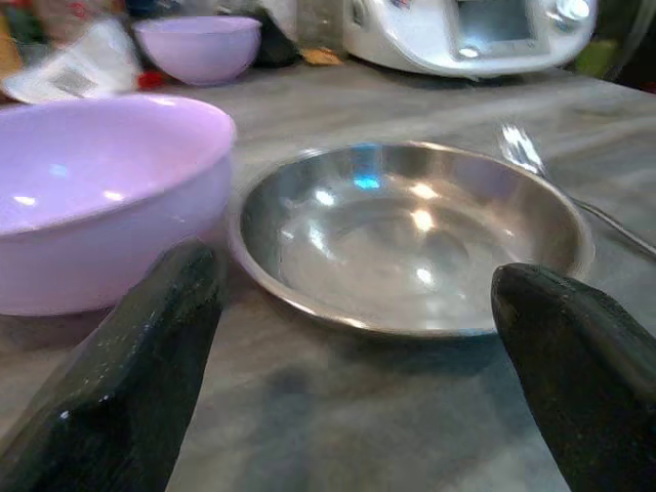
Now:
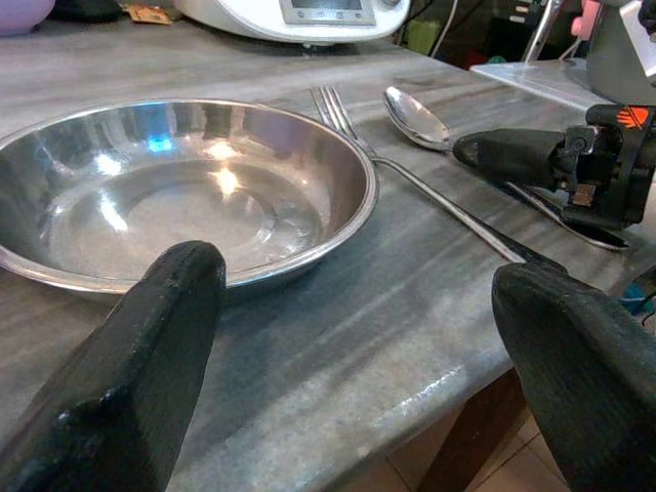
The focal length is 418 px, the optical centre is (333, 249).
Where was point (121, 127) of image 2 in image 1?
[336, 166]
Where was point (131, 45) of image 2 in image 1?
[311, 86]
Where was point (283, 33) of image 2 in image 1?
[450, 67]
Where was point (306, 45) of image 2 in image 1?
[474, 78]
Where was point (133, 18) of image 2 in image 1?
[310, 62]
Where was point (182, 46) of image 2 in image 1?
[355, 85]
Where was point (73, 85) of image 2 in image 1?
[271, 125]
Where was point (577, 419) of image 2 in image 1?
on the gripper
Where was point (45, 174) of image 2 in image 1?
[279, 205]
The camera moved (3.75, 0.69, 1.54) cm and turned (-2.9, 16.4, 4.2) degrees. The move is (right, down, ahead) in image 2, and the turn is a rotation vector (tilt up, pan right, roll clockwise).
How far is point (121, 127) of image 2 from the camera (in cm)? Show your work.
Same point in image 1: (336, 166)
Lens distortion: small
Corrected for the turn = (336, 166) rotated by (2.9, -16.4, -4.2) degrees = (205, 144)
Parallax in x = 205 − 121 = 84 px
Pixels from centre = 205 − 333 = -128 px
Depth = (focal length × move right − pixels from centre × move ahead) / parallax = (418 × 3.75 − (-128) × 1.54) / 84 = (1567.5 − (-197.12)) / 84 = 1764.62 / 84 = 21.0 cm
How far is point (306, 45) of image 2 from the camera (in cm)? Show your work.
Same point in image 1: (474, 78)
Lens distortion: small
Corrected for the turn = (474, 78) rotated by (2.9, -16.4, -4.2) degrees = (338, 56)
Parallax in x = 338 − 306 = 32 px
Pixels from centre = 338 − 333 = 5 px
Depth = (focal length × move right − pixels from centre × move ahead) / parallax = (418 × 3.75 − 5 × 1.54) / 32 = (1567.5 − 7.7) / 32 = 1559.8 / 32 = 48.7 cm
